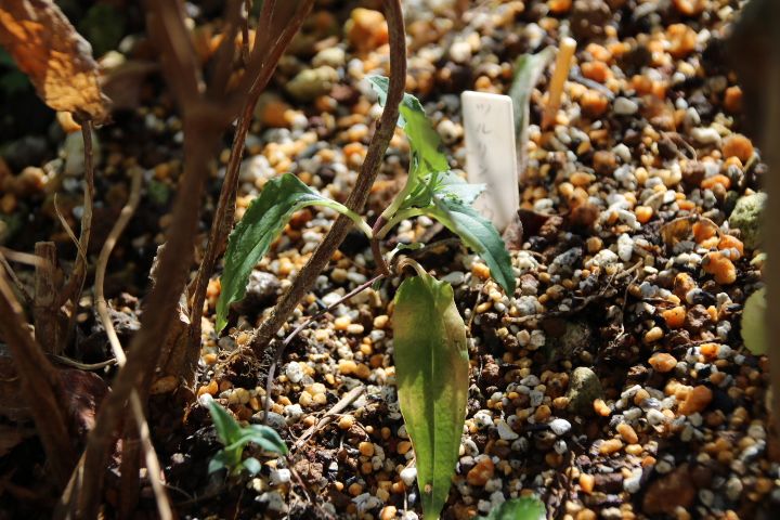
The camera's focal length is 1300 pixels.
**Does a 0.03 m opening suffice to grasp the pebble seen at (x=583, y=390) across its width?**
Yes

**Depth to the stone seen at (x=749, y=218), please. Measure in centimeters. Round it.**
49 cm

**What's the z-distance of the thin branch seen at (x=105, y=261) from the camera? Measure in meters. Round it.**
0.44 m

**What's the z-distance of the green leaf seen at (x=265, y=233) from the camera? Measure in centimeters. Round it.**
44 cm

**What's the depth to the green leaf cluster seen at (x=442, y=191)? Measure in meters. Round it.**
0.45 m

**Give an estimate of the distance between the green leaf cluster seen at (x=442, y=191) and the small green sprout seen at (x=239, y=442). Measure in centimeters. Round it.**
12 cm

